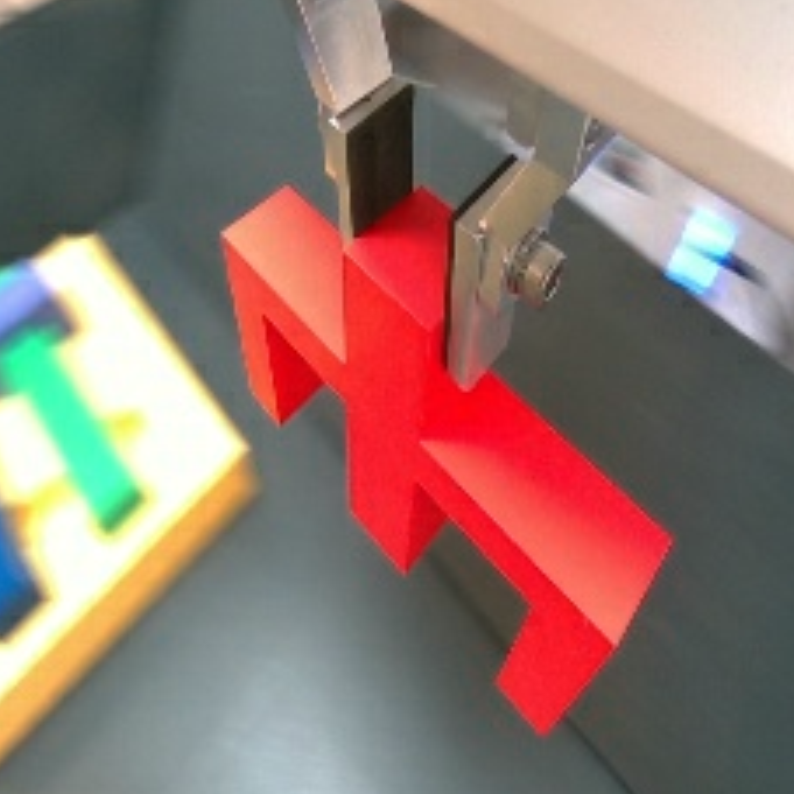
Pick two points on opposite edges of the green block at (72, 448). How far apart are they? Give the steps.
Actual span ≈ 14.2 cm
Edges: (14, 336), (113, 525)
Span in pixels = √((113 - 14)² + (525 - 336)²) = 213 px
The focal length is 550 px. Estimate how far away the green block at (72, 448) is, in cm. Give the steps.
Distance = focal length · actual span / span in pixels = 550 · 14.2 / 213 = 36.7 cm
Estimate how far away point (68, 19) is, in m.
0.454
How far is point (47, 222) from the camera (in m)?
0.510
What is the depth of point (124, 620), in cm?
38.0
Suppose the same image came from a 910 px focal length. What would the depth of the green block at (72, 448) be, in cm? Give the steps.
Distance = focal length · actual span / span in pixels = 910 · 14.2 / 213 = 60.7 cm
